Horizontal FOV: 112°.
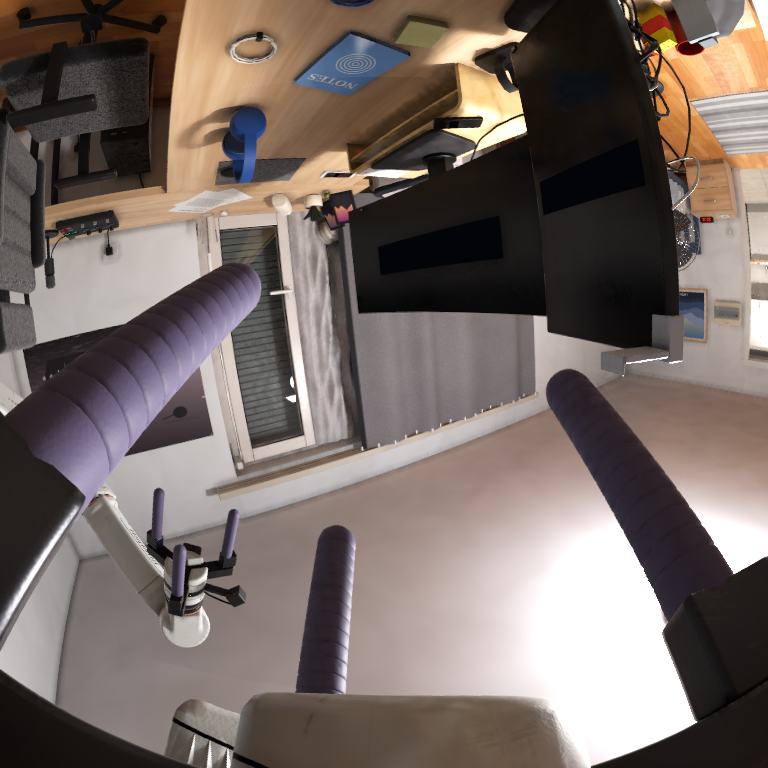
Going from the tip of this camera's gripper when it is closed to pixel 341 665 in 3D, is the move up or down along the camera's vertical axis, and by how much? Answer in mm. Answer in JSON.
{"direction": "down", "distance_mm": 84}

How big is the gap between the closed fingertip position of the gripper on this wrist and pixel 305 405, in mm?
2201

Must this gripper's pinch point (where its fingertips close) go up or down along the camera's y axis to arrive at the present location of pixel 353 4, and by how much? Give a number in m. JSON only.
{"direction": "up", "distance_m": 0.613}

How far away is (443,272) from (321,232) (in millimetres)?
1366

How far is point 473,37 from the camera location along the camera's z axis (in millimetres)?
530

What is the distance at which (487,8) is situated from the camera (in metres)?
0.433

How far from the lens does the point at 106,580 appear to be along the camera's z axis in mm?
1452

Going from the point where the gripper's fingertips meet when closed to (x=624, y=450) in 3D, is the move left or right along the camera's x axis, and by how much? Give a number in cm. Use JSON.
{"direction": "right", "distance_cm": 6.1}

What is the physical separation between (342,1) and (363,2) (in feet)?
0.109

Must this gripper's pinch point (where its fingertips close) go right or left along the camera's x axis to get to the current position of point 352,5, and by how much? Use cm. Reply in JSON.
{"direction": "left", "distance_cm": 4.9}

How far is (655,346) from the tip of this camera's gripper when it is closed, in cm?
41.2

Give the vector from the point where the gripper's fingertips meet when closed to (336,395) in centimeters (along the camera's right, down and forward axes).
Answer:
(-28.3, 5.8, 218.4)

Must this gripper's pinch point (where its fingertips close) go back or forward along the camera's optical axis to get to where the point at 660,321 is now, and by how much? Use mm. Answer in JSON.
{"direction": "forward", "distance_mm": 233}

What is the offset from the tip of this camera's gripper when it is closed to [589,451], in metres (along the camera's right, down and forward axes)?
(0.057, 0.007, -0.044)

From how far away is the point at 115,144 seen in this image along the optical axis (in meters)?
1.109

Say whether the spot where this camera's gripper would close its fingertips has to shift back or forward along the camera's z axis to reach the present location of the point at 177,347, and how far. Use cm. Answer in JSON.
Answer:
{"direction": "back", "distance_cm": 7.7}

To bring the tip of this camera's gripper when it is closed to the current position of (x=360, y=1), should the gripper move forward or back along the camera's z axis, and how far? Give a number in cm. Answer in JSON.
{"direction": "forward", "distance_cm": 26.7}

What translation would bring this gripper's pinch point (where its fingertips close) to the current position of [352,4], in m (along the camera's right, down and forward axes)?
(-0.049, -0.613, 0.271)

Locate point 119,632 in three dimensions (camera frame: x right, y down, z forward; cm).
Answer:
(-110.5, 103.8, 113.7)
